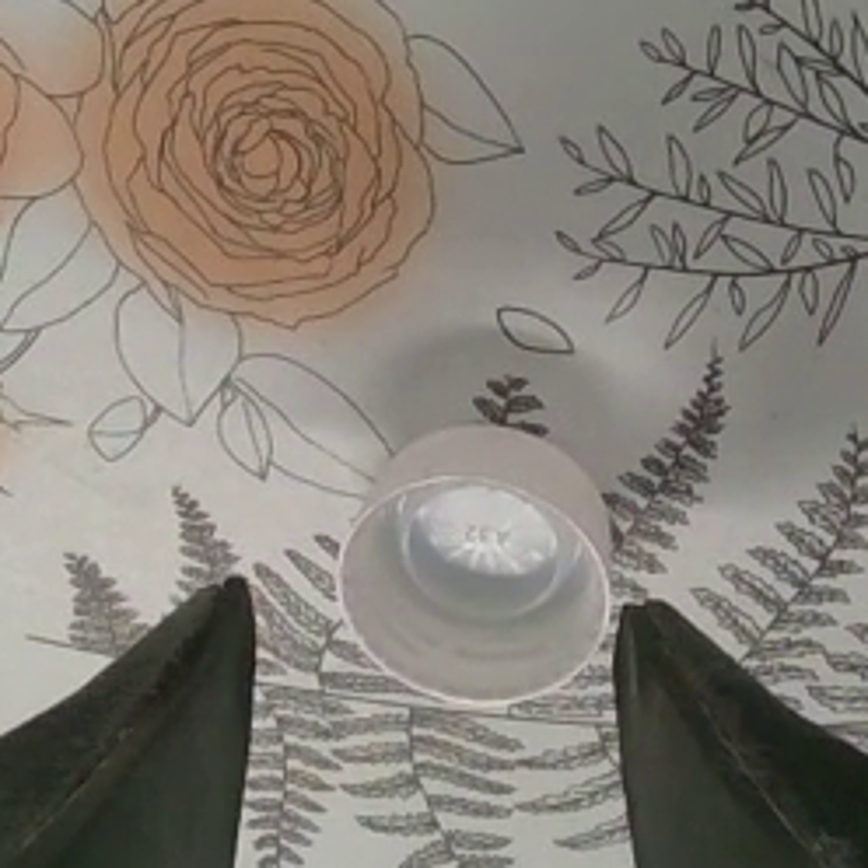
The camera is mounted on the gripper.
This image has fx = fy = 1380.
The image puts the white bottle cap seen at [477, 561] at a depth of 16cm.
The estimated width of the white bottle cap seen at [477, 561] is 3cm.
